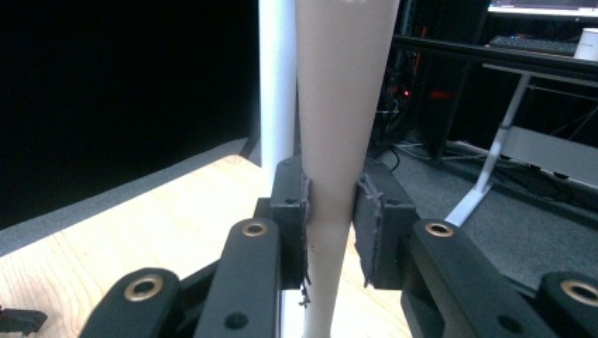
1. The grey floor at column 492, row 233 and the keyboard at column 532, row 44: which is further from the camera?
Between the grey floor at column 492, row 233 and the keyboard at column 532, row 44, the greater distance from the camera belongs to the grey floor.
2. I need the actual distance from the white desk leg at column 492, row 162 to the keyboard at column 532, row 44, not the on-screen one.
The direct distance between the white desk leg at column 492, row 162 and the keyboard at column 532, row 44 works out to 21.3 in.
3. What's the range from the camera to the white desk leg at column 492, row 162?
Along the camera's viewing axis, the white desk leg at column 492, row 162 is 54.2 in out.
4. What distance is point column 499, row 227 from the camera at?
The distance between the lens and point column 499, row 227 is 51.7 in.
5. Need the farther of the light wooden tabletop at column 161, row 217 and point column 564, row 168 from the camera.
Looking at the light wooden tabletop at column 161, row 217 and point column 564, row 168, the one further back is point column 564, row 168.
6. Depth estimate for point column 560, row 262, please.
Point column 560, row 262 is at a depth of 45.5 in.
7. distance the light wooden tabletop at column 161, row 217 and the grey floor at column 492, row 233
Measured in 3D, the distance from the light wooden tabletop at column 161, row 217 to the grey floor at column 492, row 233 is 51.8 in.
